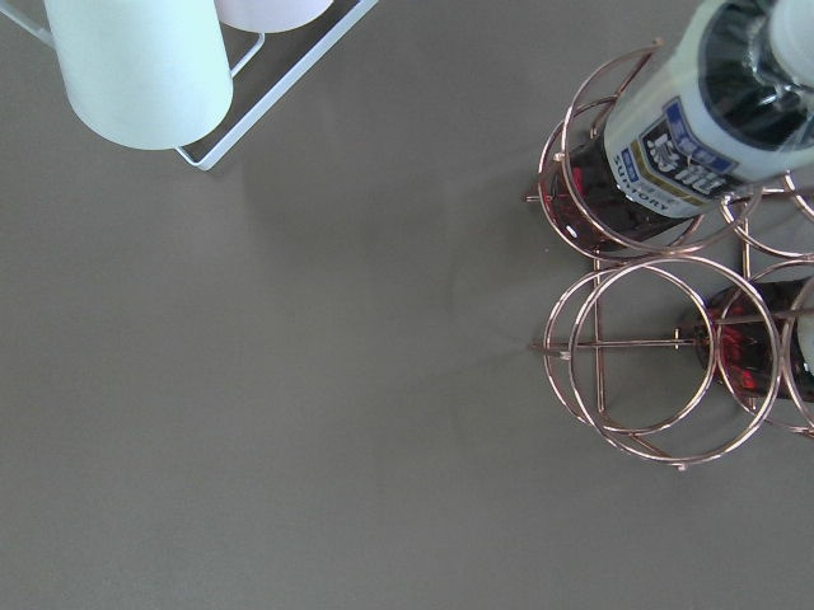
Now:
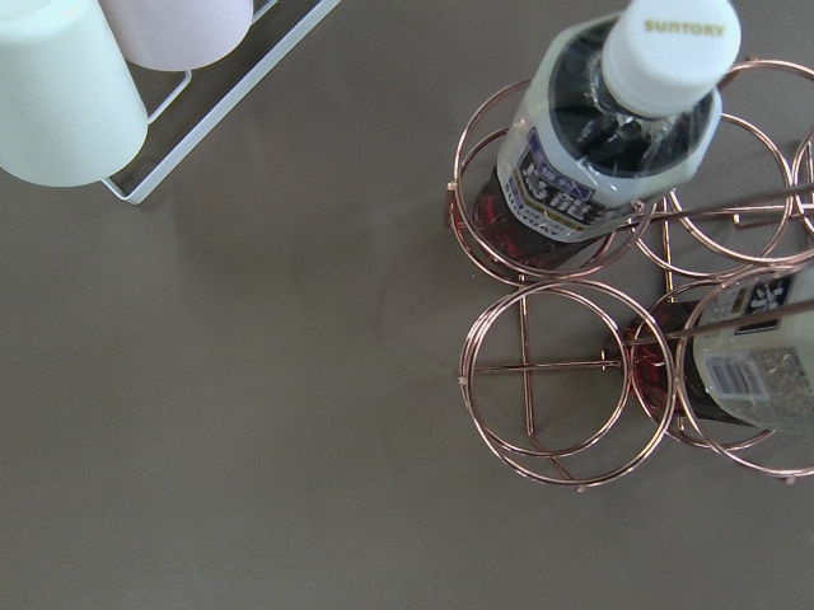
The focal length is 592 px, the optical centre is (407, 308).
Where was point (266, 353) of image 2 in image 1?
[335, 325]
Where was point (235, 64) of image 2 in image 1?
[307, 33]
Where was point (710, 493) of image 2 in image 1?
[779, 474]
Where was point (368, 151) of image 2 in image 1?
[442, 122]
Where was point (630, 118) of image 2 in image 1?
[788, 89]
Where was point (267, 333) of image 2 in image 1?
[337, 305]
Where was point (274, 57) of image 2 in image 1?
[347, 23]
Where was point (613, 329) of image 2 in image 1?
[701, 308]
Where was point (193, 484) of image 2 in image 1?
[261, 454]
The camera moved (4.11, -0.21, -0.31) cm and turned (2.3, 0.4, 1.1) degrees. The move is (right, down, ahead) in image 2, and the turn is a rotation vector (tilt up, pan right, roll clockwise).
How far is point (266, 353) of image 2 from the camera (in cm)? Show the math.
Match in image 1: (335, 325)
Lens distortion: small
With the camera's turn undone = (335, 325) rotated by (-2.3, -0.4, -1.1) degrees = (331, 350)
Shift in x = 331 - 266 = 65 px
Pixels from centre = 331 - 407 = -76 px
Depth = (focal length × move right - pixels from centre × move ahead) / shift = (592 × 4.11 - (-76) × (-0.31)) / 65 = (2433.12 - 23.56) / 65 = 2409.56 / 65 = 37.1 cm
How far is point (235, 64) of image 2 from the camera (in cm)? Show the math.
Match in image 1: (307, 33)
Lens distortion: small
With the camera's turn undone = (307, 33) rotated by (-2.3, -0.4, -1.1) degrees = (300, 63)
Shift in x = 300 - 235 = 65 px
Pixels from centre = 300 - 407 = -107 px
Depth = (focal length × move right - pixels from centre × move ahead) / shift = (592 × 4.11 - (-107) × (-0.31)) / 65 = (2433.12 - 33.17) / 65 = 2399.95 / 65 = 36.9 cm
